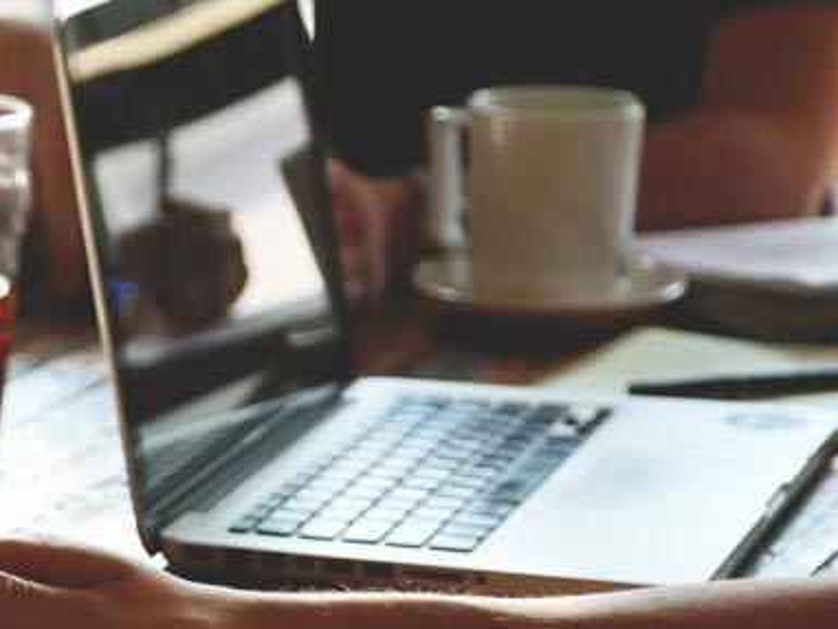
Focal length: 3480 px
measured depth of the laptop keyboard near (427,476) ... 46.6 inches
